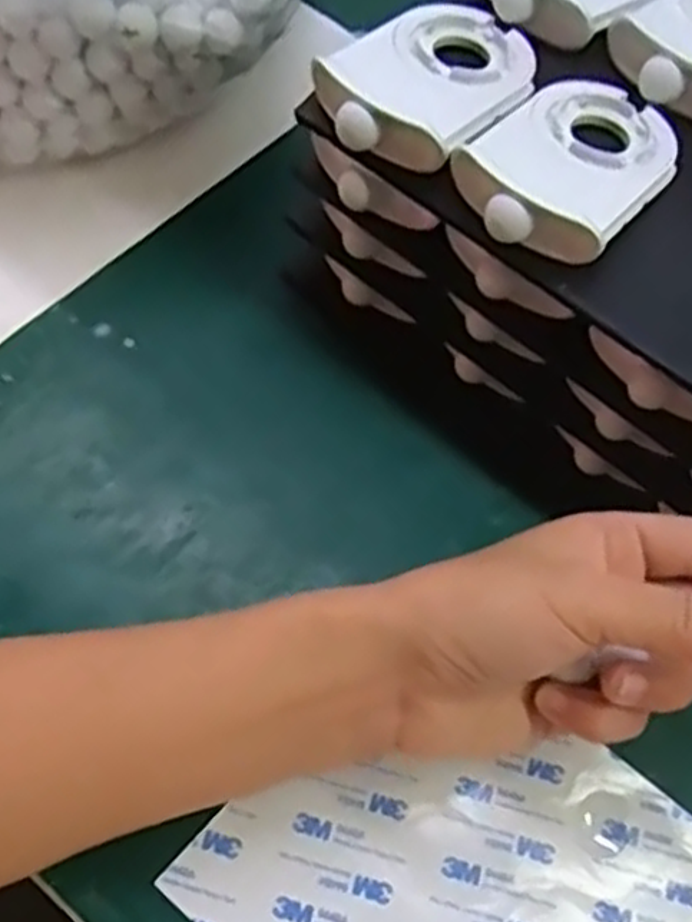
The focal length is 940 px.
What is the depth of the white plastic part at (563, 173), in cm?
32.3
